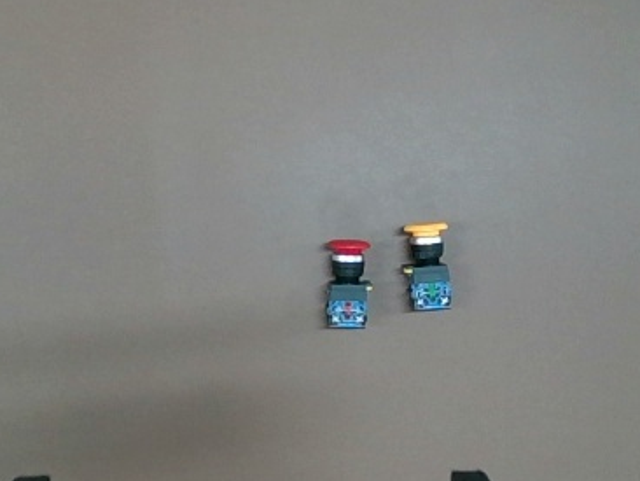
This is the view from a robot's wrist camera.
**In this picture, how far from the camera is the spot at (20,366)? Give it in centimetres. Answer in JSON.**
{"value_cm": 62}

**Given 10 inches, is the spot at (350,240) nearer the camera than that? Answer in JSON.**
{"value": false}

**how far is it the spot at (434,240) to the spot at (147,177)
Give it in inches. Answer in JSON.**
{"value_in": 10}

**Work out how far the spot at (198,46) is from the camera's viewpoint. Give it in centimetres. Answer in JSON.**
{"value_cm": 62}

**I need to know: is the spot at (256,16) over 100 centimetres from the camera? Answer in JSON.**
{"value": false}

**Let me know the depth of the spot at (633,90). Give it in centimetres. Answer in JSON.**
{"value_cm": 63}

